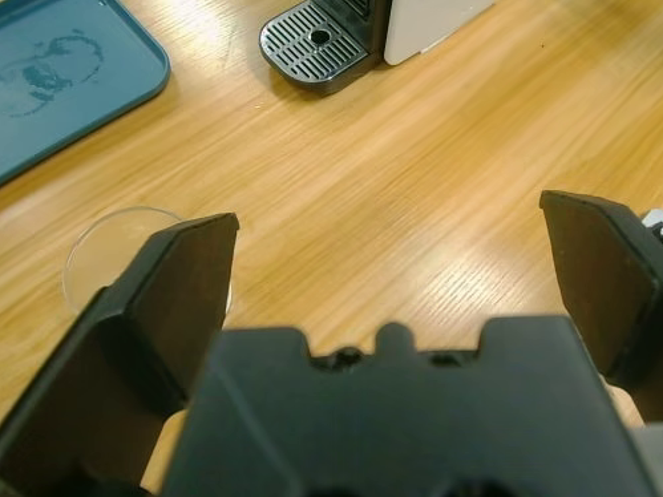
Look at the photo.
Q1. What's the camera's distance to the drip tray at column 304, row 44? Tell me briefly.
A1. Along the camera's viewing axis, the drip tray at column 304, row 44 is 357 millimetres out.

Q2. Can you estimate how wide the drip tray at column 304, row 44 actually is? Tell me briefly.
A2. The drip tray at column 304, row 44 has a width of 89 millimetres.

